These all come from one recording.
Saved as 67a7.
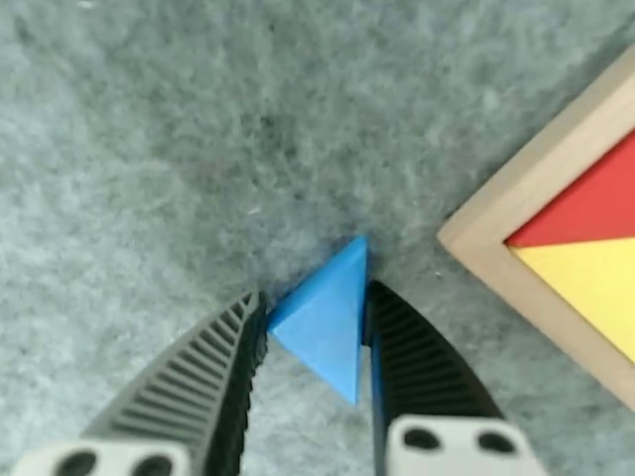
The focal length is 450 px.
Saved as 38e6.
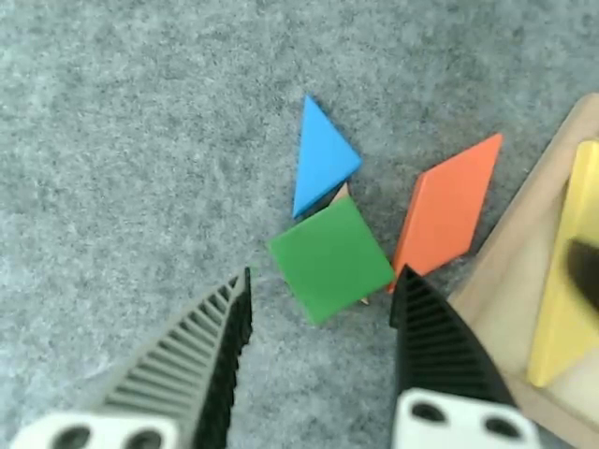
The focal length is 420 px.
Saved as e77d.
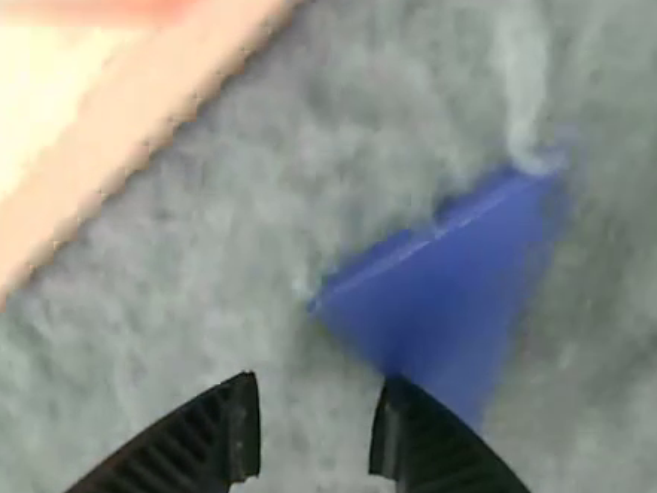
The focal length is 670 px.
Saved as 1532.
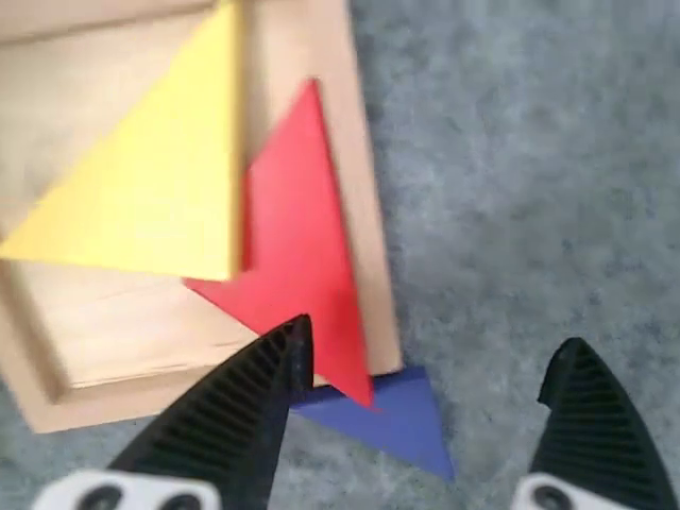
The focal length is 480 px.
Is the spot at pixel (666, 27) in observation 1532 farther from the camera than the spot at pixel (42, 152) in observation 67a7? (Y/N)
Y
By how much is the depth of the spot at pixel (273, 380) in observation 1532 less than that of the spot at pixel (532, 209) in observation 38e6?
5.2 centimetres
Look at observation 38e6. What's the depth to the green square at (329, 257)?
14.0 centimetres
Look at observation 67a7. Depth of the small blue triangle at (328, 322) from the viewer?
11.1 centimetres
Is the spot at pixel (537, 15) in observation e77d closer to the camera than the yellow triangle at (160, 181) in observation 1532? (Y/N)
Y
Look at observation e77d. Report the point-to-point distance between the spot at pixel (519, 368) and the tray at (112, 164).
8.3 centimetres
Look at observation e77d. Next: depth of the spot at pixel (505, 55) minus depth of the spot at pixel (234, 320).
-2.1 centimetres
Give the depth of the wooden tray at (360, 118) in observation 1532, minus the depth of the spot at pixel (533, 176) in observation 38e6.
-2.2 centimetres
